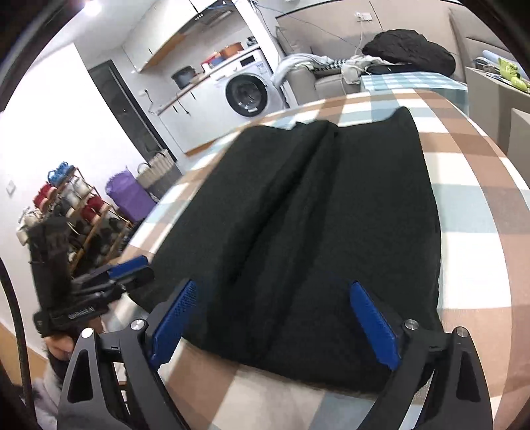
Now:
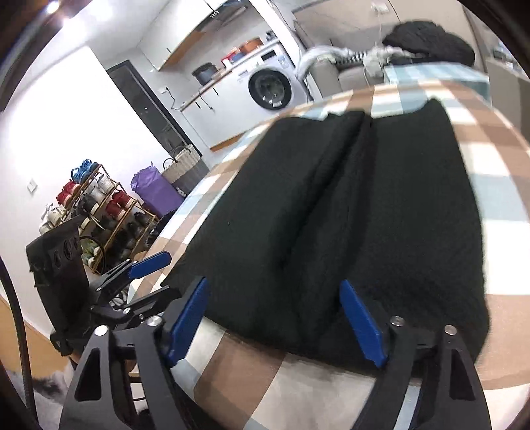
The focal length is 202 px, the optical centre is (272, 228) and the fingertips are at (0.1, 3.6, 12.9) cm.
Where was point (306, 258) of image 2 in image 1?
[258, 271]
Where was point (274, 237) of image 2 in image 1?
[229, 249]
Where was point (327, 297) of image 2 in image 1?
[276, 310]
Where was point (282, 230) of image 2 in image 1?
[238, 241]
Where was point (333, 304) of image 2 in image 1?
[282, 317]
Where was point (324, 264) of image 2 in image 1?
[275, 277]
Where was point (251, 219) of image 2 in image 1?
[210, 231]
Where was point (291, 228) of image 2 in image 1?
[246, 240]
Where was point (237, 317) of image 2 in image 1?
[193, 328]
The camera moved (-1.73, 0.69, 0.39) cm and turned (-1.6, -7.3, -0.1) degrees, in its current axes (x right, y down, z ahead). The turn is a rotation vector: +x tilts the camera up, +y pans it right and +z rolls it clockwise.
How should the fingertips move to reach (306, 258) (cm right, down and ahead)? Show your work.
Same point in image 1: (258, 271)
Lens distortion: small
With the camera's turn undone = (258, 271) rotated by (1.6, 7.3, 0.1) degrees = (284, 265)
Shift in x = 284 - 306 = -22 px
Pixels from centre = 284 - 272 = 12 px
Depth = (focal length * move right - pixels from centre * move ahead) / shift = (202 * (-1.73) - 12 * 0.39) / (-22) = (-349.46 - 4.68) / (-22) = -354.14 / (-22) = 16.1 cm
Right of the camera = (x - centre x) * depth / focal length = (306 - 272) * 16.1 / 202 = 2.7 cm
Down from the camera = (y - centre y) * depth / focal length = (258 - 228) * 16.1 / 202 = 2.4 cm
Offset = (right, down, depth) - fingertips = (2.7, 2.4, 16.1) - (0.1, 3.6, 12.9) = (2.6, -1.2, 3.2) cm
Would the fingertips close on that exact spot? no
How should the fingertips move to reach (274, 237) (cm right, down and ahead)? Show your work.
Same point in image 1: (229, 249)
Lens distortion: small
With the camera's turn undone = (229, 249) rotated by (1.6, 7.3, 0.1) degrees = (255, 243)
Shift in x = 255 - 274 = -19 px
Pixels from centre = 255 - 272 = -17 px
Depth = (focal length * move right - pixels from centre * move ahead) / shift = (202 * (-1.73) - (-17) * 0.39) / (-19) = (-349.46 - (-6.63)) / (-19) = -342.83 / (-19) = 18.0 cm
Right of the camera = (x - centre x) * depth / focal length = (274 - 272) * 18.0 / 202 = 0.2 cm
Down from the camera = (y - centre y) * depth / focal length = (237 - 228) * 18.0 / 202 = 0.8 cm
Offset = (right, down, depth) - fingertips = (0.2, 0.8, 18.0) - (0.1, 3.6, 12.9) = (0.1, -2.8, 5.1) cm
Would the fingertips close on that exact spot? no
